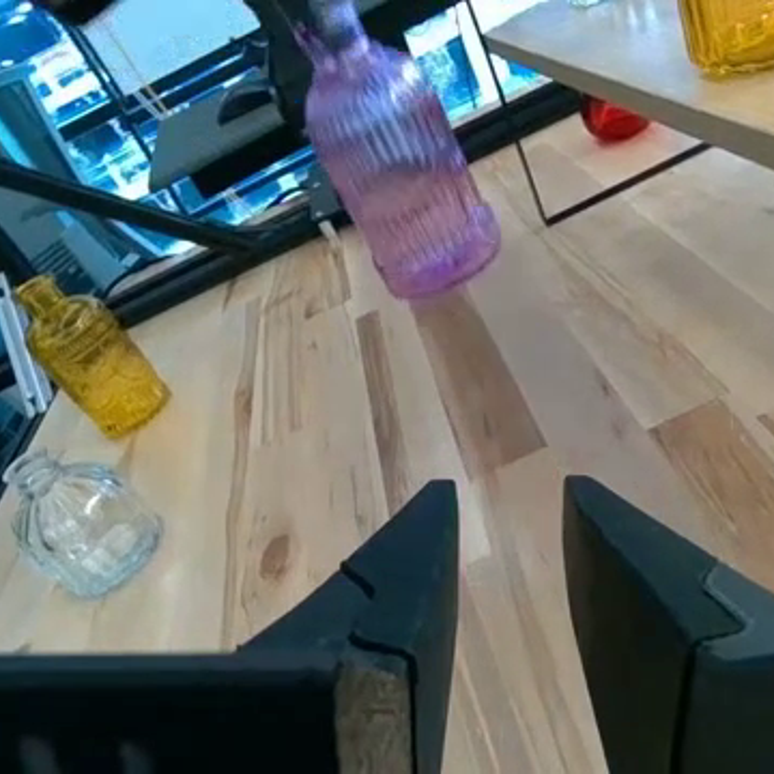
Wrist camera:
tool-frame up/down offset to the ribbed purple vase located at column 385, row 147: Up: 47 mm.
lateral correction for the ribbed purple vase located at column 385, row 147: Left.
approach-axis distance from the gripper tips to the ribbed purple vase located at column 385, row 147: 230 mm.
